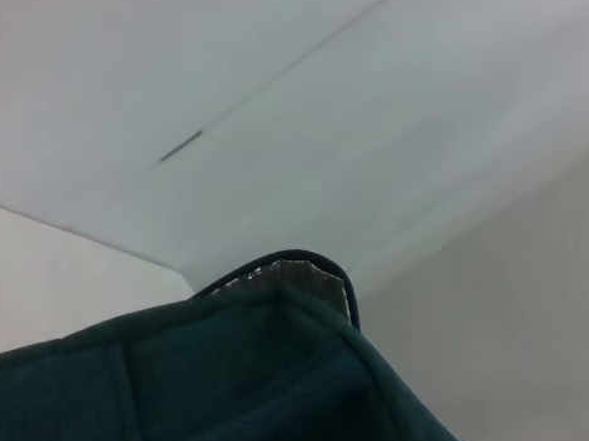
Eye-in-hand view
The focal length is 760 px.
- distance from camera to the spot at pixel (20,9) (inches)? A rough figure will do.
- Roughly 16 in.
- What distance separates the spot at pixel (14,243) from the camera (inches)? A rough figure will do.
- I'd estimate 22 in.
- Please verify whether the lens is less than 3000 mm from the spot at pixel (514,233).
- Yep.
